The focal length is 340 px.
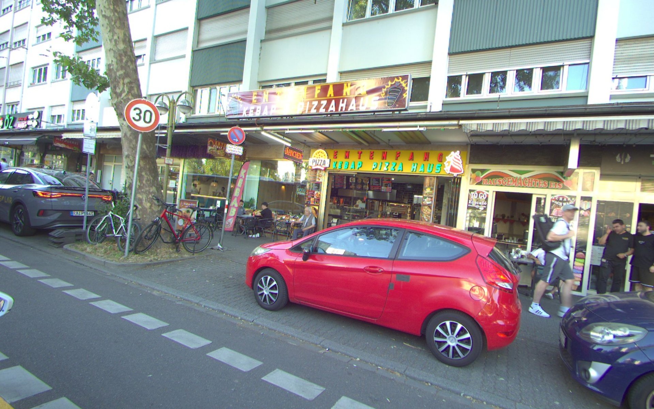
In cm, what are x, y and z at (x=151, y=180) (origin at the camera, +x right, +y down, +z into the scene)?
(-368, -66, 698)

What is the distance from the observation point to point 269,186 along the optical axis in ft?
44.8

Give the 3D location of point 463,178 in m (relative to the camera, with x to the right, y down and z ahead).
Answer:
(3.62, -0.90, 9.04)

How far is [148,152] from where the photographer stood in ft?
21.3

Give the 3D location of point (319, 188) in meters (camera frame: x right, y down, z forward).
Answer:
(-0.30, -0.83, 11.33)

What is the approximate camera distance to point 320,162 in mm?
11215

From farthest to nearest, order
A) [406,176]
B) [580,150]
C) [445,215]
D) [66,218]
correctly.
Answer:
1. [445,215]
2. [406,176]
3. [66,218]
4. [580,150]

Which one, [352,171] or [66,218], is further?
[352,171]

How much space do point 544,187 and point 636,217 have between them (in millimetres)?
2085

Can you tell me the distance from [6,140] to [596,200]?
27.2 meters

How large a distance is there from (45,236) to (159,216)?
11.7ft

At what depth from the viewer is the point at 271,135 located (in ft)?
35.3

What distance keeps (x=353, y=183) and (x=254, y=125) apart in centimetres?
542

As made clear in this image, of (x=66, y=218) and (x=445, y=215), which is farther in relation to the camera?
(x=445, y=215)

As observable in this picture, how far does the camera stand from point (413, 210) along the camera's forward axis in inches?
614

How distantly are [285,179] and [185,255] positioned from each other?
5.52m

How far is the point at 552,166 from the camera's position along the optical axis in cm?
806

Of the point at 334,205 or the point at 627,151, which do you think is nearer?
the point at 627,151

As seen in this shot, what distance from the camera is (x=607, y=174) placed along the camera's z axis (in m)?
8.10

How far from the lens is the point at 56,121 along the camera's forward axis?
2156cm

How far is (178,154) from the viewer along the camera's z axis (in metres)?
14.7

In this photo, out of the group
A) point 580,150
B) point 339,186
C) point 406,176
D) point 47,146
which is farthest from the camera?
point 47,146

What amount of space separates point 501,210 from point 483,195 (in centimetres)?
500
